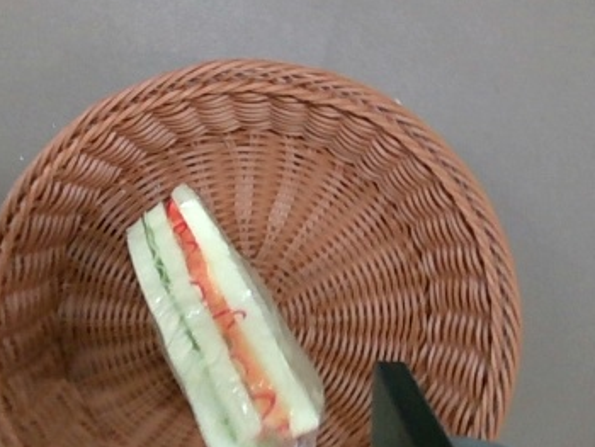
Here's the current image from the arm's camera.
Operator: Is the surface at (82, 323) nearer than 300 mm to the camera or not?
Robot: no
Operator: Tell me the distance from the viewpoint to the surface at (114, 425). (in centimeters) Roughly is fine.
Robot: roughly 40 cm
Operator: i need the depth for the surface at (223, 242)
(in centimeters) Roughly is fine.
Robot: roughly 34 cm
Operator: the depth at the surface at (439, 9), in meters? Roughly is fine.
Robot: roughly 0.40 m
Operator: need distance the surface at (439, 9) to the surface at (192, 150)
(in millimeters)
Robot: roughly 171 mm
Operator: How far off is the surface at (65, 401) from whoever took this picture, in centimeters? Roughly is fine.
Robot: roughly 38 cm
